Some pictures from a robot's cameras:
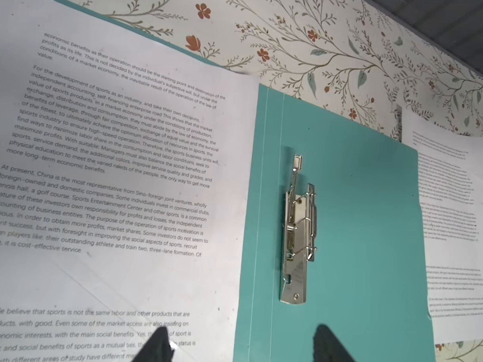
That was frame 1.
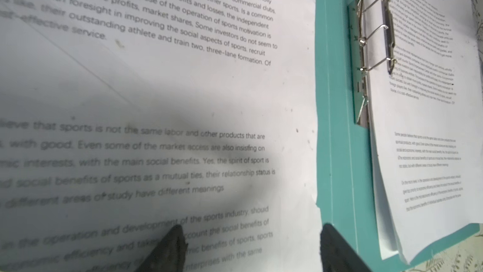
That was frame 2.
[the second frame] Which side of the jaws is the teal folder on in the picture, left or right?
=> right
